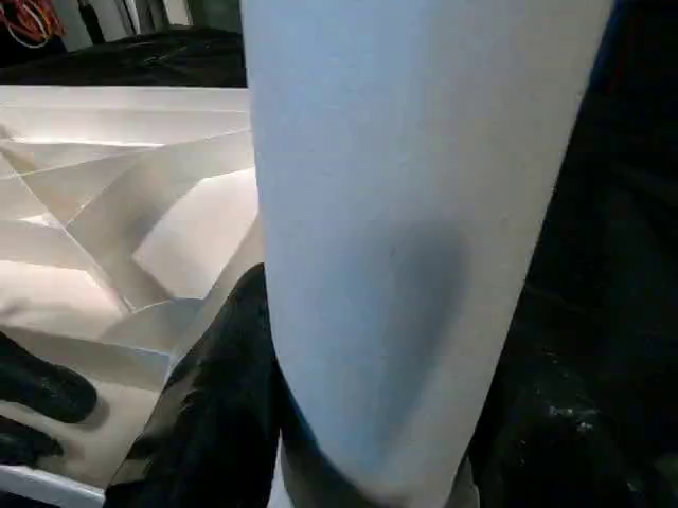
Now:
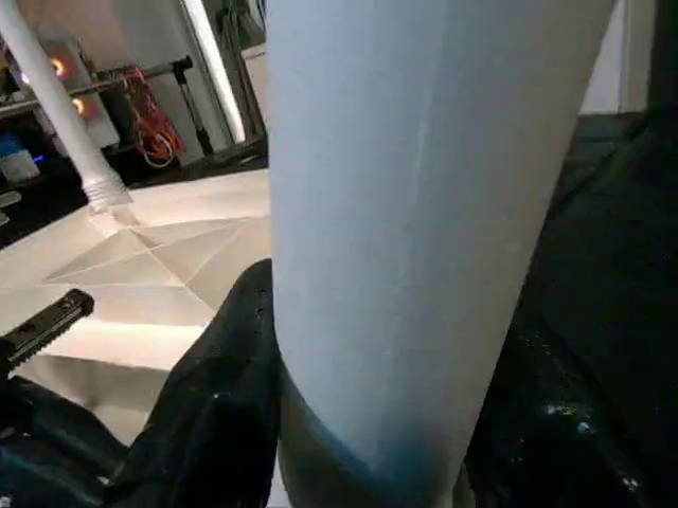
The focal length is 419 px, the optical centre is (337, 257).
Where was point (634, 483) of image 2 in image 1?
on the gripper
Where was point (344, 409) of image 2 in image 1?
out of view
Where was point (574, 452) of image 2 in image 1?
on the gripper
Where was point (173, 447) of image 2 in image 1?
on the gripper
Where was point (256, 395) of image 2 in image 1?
on the gripper
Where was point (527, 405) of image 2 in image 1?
on the gripper
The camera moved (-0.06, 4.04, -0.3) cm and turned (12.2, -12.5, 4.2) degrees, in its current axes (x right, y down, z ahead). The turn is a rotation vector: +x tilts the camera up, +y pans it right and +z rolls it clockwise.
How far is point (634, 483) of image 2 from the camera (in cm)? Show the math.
In image 1: it moves with the camera, so can't triangulate
Estimated depth ~ 5.1 cm
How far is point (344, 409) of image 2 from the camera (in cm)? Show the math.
In image 1: out of view, so can't triangulate
Estimated depth ~ 6.2 cm
